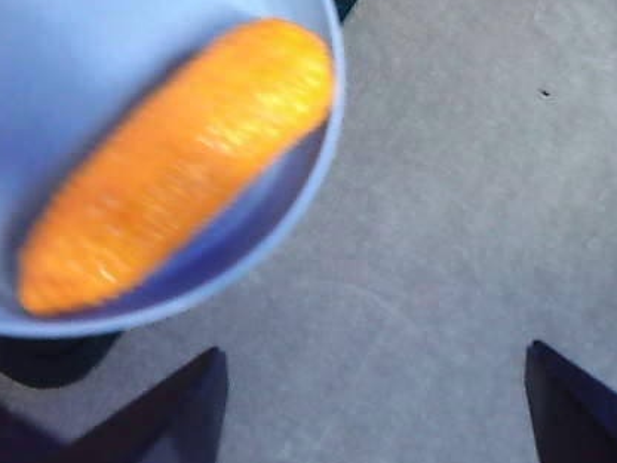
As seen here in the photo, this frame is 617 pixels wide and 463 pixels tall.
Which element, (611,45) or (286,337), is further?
(611,45)

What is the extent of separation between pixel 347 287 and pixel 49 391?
0.474 feet

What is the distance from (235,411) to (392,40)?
217mm

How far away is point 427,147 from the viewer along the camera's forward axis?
37.3 cm

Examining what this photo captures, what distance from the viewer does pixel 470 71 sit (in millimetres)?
386

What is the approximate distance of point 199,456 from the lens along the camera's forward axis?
110mm

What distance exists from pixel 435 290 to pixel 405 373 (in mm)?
47

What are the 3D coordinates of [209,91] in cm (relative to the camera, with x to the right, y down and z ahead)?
(-3.5, -5.1, 24.7)

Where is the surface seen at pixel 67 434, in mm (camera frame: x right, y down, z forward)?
(-106, 89, 317)

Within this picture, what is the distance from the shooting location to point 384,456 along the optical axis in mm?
341

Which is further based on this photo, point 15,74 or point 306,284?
point 306,284

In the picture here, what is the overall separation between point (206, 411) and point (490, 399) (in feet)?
0.904

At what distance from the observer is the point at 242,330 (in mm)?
338

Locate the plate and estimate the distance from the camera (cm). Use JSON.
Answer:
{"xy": [28, 9], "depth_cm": 24.5}

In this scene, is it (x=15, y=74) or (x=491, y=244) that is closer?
(x=15, y=74)

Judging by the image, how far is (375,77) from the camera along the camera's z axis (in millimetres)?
374

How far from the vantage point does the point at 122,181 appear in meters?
0.239

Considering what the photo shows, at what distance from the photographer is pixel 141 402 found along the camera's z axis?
0.338ft

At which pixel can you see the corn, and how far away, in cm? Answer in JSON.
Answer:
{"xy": [177, 162], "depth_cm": 24.2}
